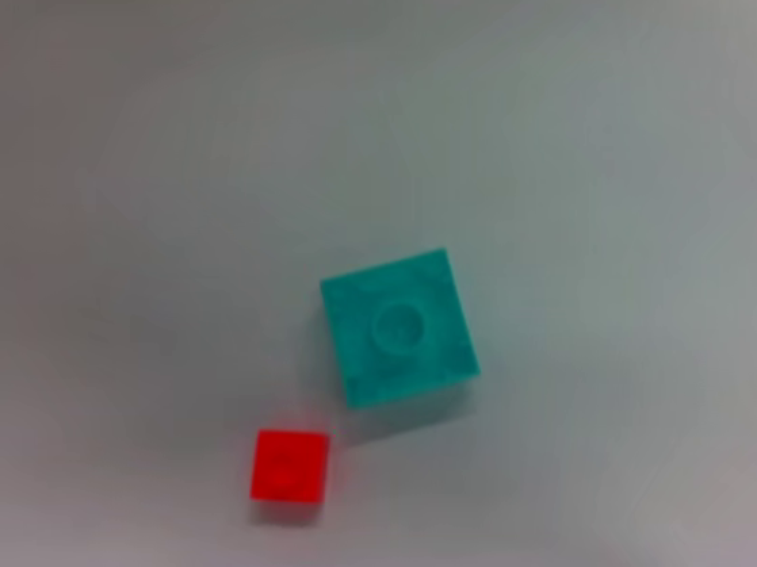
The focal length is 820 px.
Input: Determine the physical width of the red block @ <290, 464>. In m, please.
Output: 0.018 m.
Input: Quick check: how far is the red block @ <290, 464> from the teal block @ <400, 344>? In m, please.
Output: 0.039 m.
